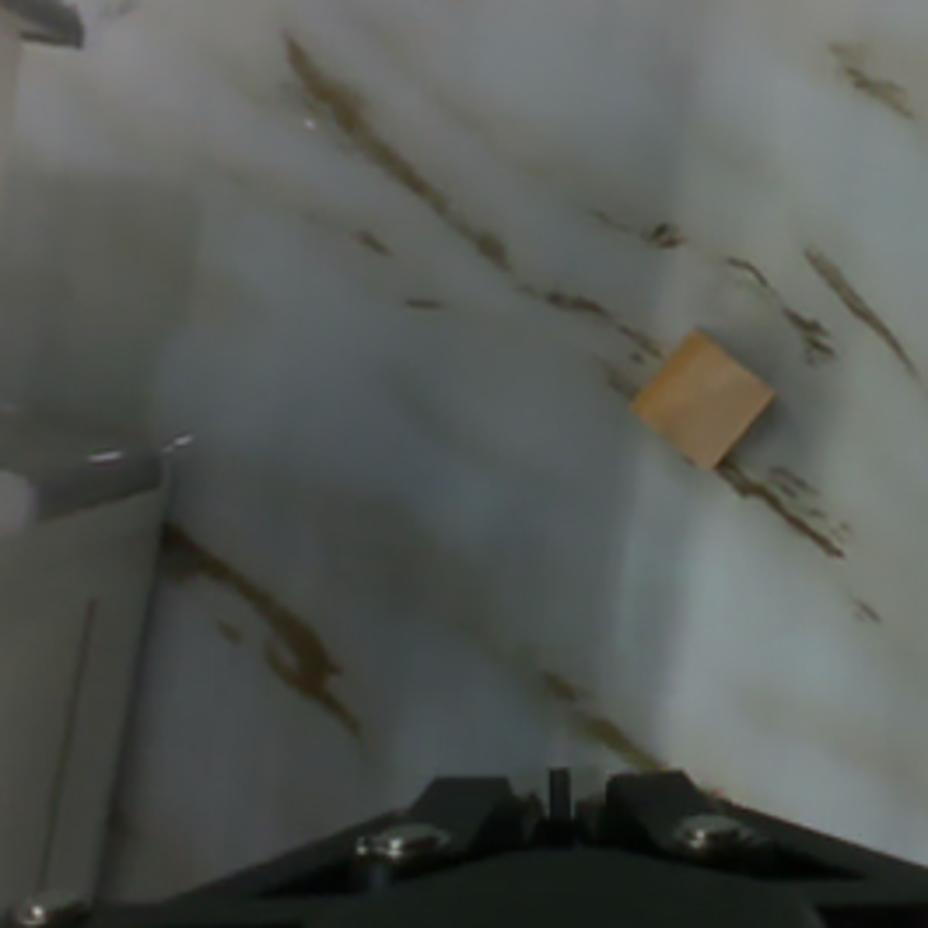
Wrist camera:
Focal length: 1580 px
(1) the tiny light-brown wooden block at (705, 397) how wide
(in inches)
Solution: Best guess: 1.1in.
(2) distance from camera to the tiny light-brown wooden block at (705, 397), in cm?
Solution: Approximately 44.2cm.
